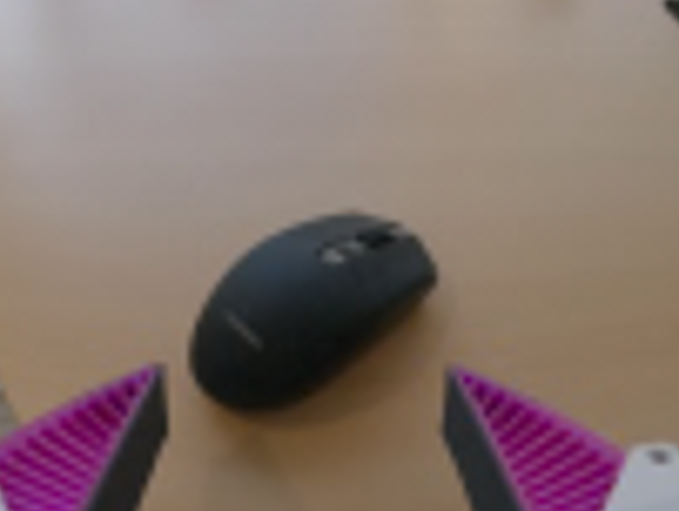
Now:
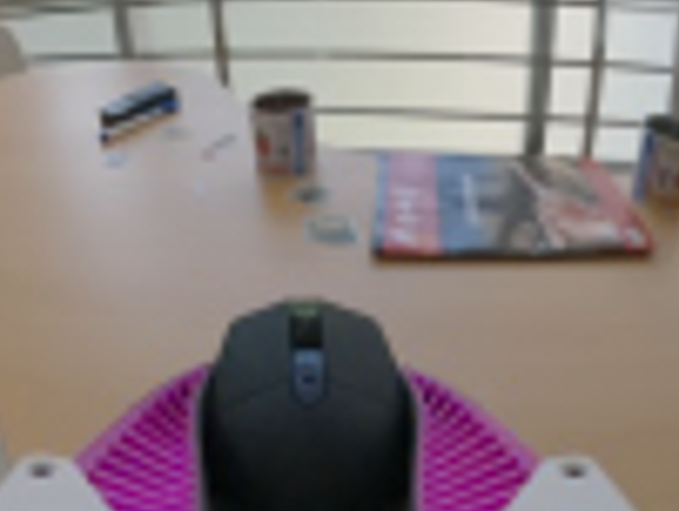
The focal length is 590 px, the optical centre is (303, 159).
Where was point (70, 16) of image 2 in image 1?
out of view
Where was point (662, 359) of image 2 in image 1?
[579, 33]
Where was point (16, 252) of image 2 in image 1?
out of view
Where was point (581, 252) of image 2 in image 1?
out of view
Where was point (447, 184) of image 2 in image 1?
out of view
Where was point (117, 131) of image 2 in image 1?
out of view
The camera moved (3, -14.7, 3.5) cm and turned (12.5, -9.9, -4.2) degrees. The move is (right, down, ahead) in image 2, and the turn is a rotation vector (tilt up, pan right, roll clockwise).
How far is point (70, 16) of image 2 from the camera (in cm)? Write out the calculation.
In image 1: out of view, so can't triangulate
Estimated depth ≈ 223.0 cm
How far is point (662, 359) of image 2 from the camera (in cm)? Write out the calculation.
In image 1: (579, 33)
Lens distortion: too large to triangulate
Estimated depth ≈ 37.6 cm
